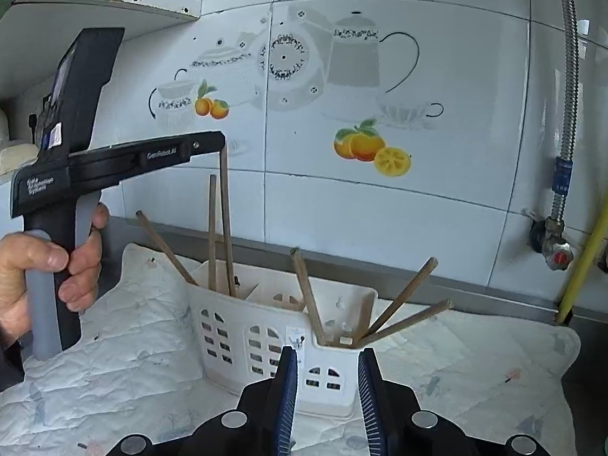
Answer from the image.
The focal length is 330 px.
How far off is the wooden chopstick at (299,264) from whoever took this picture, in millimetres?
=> Approximately 214 millimeters
